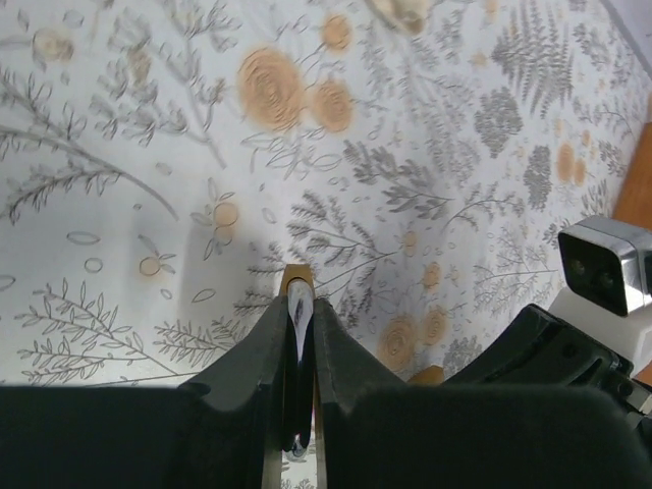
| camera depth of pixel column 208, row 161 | 19.7 cm |
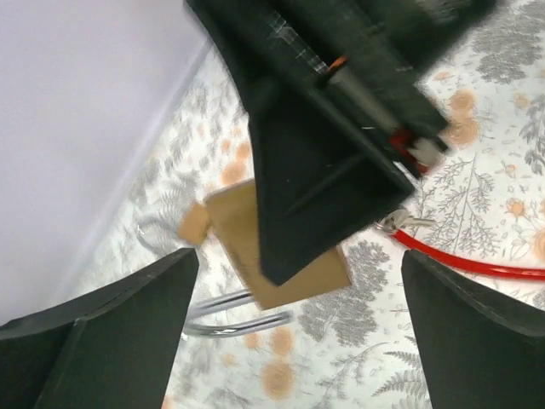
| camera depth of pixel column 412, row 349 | 36.3 cm |
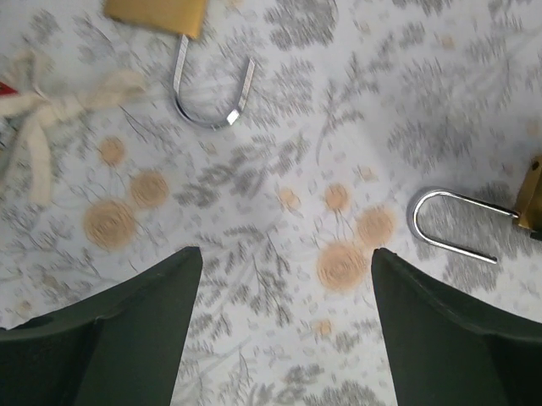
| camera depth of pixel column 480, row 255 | 28.3 cm |
